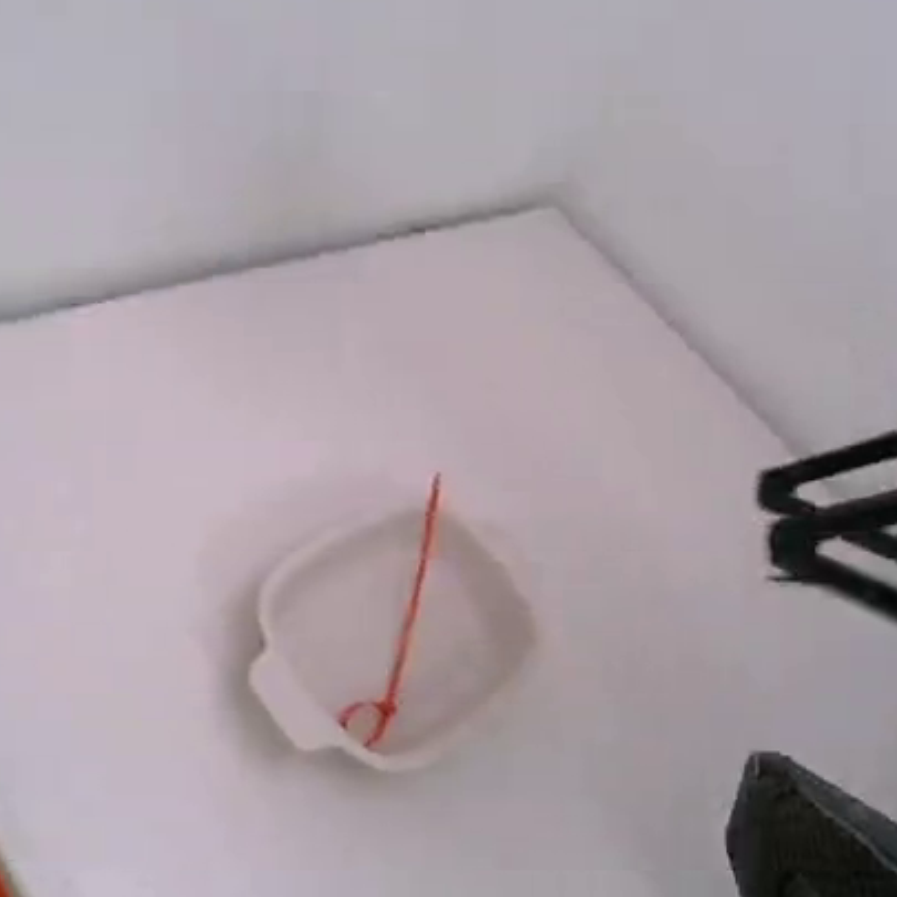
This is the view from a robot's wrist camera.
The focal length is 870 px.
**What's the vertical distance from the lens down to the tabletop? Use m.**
0.446m.

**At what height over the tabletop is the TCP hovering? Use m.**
0.359m.

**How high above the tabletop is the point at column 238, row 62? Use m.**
0.177m.

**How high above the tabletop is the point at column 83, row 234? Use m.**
0.049m.

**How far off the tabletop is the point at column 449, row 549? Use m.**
0.018m.

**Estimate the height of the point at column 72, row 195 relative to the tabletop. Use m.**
0.083m.

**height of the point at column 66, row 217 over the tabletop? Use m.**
0.065m.

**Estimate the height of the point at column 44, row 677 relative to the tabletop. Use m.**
0.000m.

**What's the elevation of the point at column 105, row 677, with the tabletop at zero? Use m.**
0.000m.

